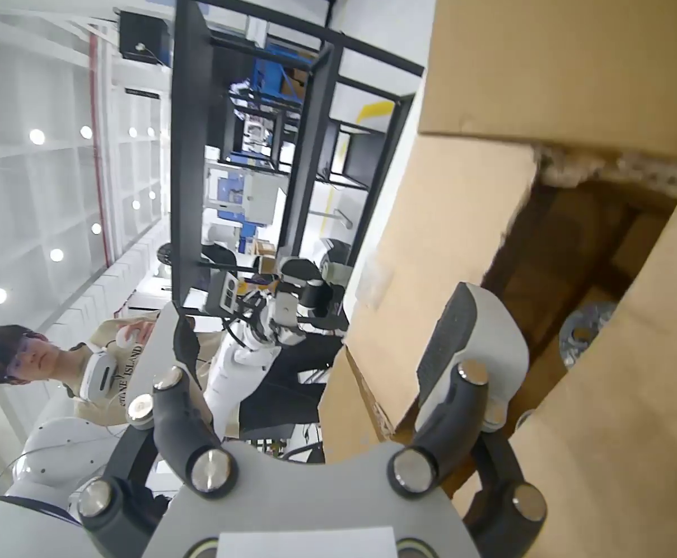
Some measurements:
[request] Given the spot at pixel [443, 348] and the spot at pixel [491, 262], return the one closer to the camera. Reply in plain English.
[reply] Of the spot at pixel [443, 348] and the spot at pixel [491, 262], the lower depth value goes to the spot at pixel [443, 348].
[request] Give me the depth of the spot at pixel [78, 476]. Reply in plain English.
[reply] In this image, the depth of the spot at pixel [78, 476] is roughly 39.3 cm.
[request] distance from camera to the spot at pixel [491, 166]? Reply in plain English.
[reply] Looking through the camera, the spot at pixel [491, 166] is about 15.4 cm away.
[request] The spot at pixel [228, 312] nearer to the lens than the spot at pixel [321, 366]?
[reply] Yep.
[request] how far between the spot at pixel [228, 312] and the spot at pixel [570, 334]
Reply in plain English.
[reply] Measured point to point, the spot at pixel [228, 312] and the spot at pixel [570, 334] are 39.5 cm apart.
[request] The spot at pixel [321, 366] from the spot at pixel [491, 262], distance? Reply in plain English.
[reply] The distance from the spot at pixel [321, 366] to the spot at pixel [491, 262] is 97.7 cm.
